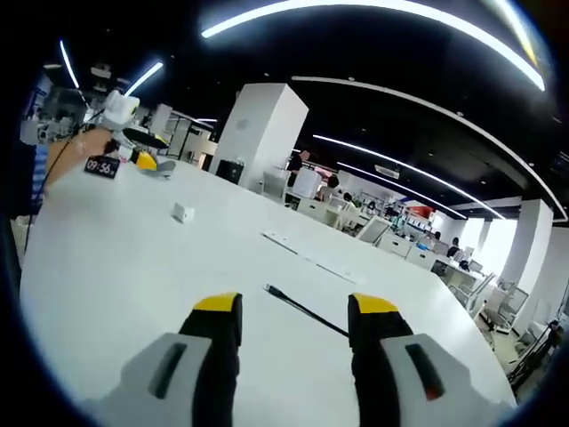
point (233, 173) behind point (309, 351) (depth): 270.3cm
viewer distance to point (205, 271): 25.7cm
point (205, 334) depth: 6.1cm
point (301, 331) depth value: 21.0cm
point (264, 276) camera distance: 31.9cm
